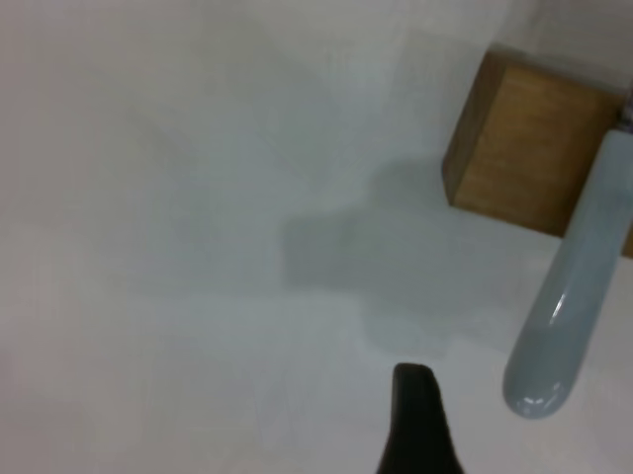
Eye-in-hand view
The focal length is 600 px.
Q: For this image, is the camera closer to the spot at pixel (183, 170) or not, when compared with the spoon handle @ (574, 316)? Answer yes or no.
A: no
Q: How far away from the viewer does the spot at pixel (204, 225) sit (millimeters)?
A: Its depth is about 176 mm.
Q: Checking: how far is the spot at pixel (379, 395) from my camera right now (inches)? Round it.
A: It's about 7 in away.
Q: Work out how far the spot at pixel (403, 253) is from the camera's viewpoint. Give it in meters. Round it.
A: Close to 0.17 m.
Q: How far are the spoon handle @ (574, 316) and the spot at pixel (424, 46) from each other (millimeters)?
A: My estimate is 75 mm.
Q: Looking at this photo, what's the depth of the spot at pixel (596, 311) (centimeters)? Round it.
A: Looks like 12 cm.
